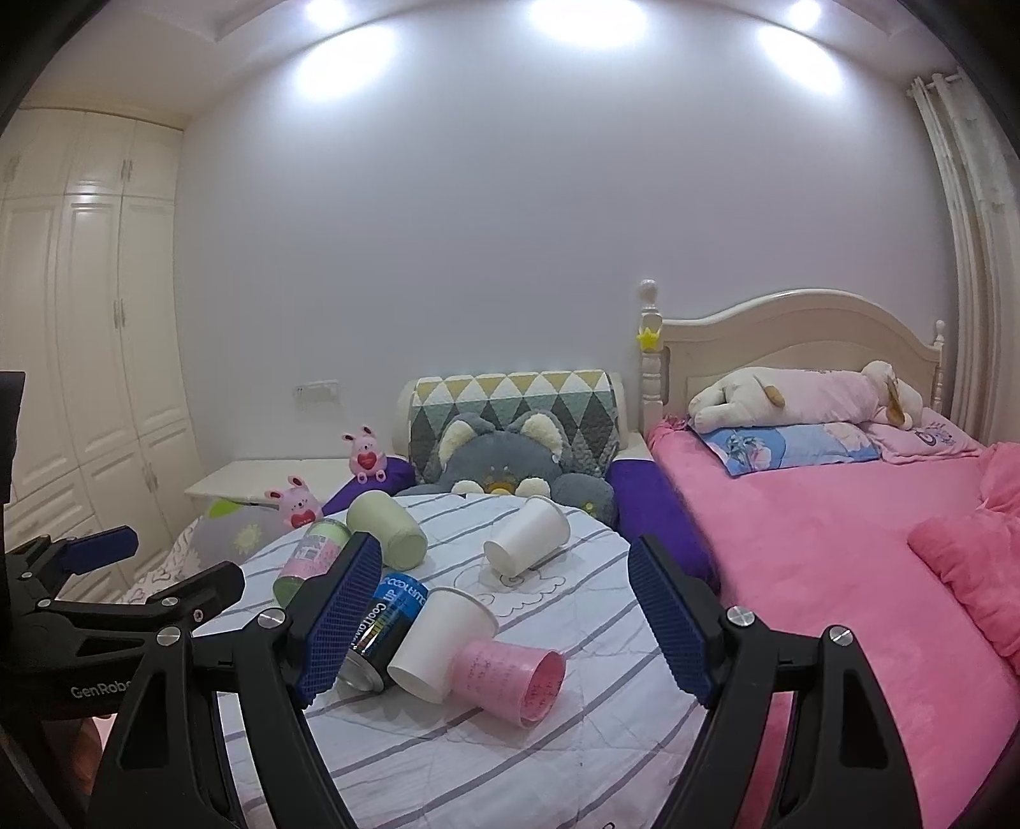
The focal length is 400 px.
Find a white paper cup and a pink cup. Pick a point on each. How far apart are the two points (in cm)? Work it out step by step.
White paper cup: at (540, 528), depth ≈ 44.1 cm
Pink cup: at (511, 680), depth ≈ 23.6 cm
Offset across the image ≈ 7.5 cm
Depth offset = 44.1 − 23.6 = 20.5 cm
Straight-line distance = √(offset across the image² + depth offset²) = √(7.5² + 20.5²) = 21.8 cm
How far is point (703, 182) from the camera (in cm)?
104.0
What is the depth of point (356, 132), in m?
1.12
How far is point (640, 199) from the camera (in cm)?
110.2
